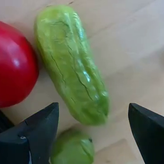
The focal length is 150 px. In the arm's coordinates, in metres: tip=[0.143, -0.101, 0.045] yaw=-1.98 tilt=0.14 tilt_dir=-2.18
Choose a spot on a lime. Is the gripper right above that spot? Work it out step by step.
Lime: at (72, 148)
Going straight down, the gripper lands at: (82, 93)
Error right in the image: about -0.010 m
Error up in the image: about -0.067 m
Image right, in the arm's axes = (cos(yaw), sin(yaw)) = (cos(-1.98), sin(-1.98)) = (-0.398, -0.917)
Image up, in the arm's axes = (-sin(yaw), cos(yaw)) = (0.917, -0.398)
Move = error right * image right + error up * image up = -0.010 * (-0.398, -0.917) + (-0.067) * (0.917, -0.398) = (-0.057, 0.036) m
New position = tip + move = (0.143, -0.101) + (-0.057, 0.036) = (0.086, -0.065) m
Distance to move = sqrt((-0.057)^2 + 0.036^2) = 0.067 m
Lined up (within 0.02 m)? 0.067 >= 0.02, so no
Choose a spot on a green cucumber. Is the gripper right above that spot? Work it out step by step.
Green cucumber: at (70, 63)
Going straight down, the gripper lands at: (82, 93)
Error right in the image: about -0.010 m
Error up in the image: about 0.028 m
Image right, in the arm's axes = (cos(yaw), sin(yaw)) = (cos(-1.98), sin(-1.98)) = (-0.398, -0.917)
Image up, in the arm's axes = (-sin(yaw), cos(yaw)) = (0.917, -0.398)
Move = error right * image right + error up * image up = -0.010 * (-0.398, -0.917) + 0.028 * (0.917, -0.398) = (0.030, -0.002) m
New position = tip + move = (0.143, -0.101) + (0.030, -0.002) = (0.173, -0.103) m
Distance to move = sqrt(0.030^2 + (-0.002)^2) = 0.030 m
Lined up (within 0.02 m)? 0.030 >= 0.02, so no
